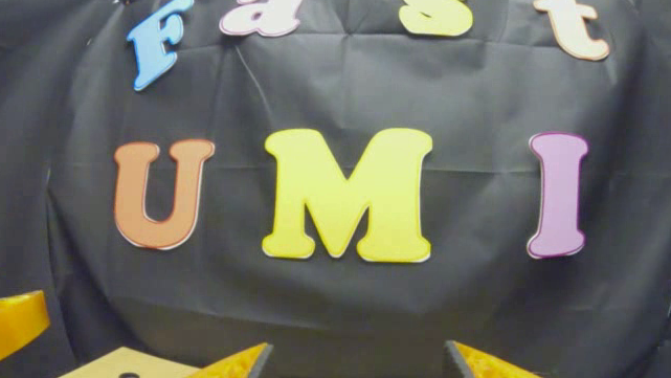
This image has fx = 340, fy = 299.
Prompt: How far is the point at 241,170 from where the picture was taken?
Options: 63 inches | 30 inches | 15 inches | 7 inches
Response: 30 inches

Prompt: distance camera the point at 284,336
Options: 28 inches | 51 inches | 15 inches
Response: 28 inches

Prompt: Say the depth of the point at 387,200.
Options: 15 inches | 28 inches | 50 inches
Response: 28 inches

Prompt: Report the depth value at the point at 577,75.
Options: 12 inches | 25 inches
Response: 25 inches

Prompt: Find the distance between the point at 203,236 and the camera.
Options: 30 inches | 15 inches
Response: 30 inches

Prompt: Can you tell if the point at 320,104 is more than 14 inches away from the camera?
Options: No | Yes
Response: Yes

Prompt: Would the point at 494,252 be more than 54 inches from the camera in this shot?
Options: No | Yes
Response: No

